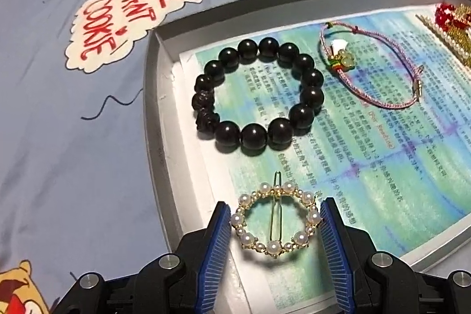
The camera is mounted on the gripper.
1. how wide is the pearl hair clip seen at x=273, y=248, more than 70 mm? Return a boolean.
False
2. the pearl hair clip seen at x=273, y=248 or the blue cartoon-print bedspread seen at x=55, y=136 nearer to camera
pearl hair clip
